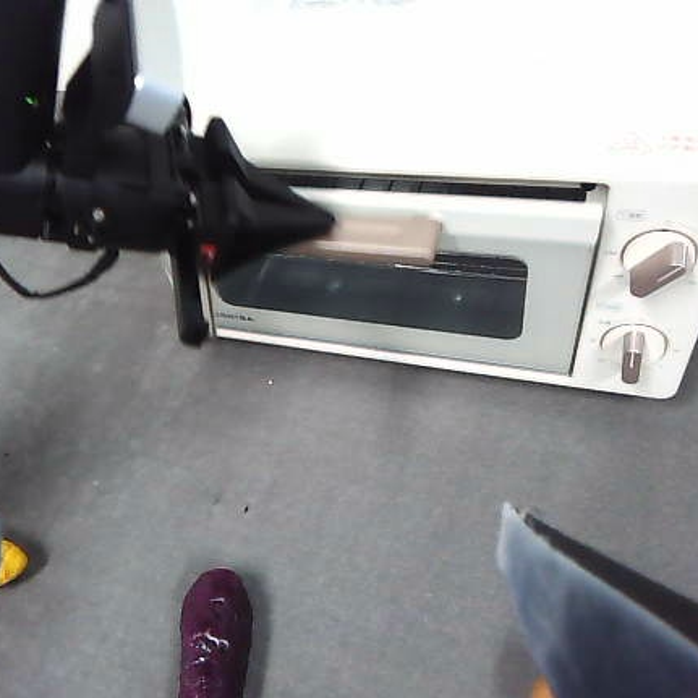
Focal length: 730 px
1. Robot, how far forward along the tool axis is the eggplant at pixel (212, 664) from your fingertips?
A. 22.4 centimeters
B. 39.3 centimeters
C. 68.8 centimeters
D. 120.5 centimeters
A
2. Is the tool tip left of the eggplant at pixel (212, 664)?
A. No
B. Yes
A
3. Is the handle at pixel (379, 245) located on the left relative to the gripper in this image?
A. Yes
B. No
B
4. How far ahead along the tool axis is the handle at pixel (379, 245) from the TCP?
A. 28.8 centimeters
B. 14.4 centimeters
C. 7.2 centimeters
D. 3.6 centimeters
A
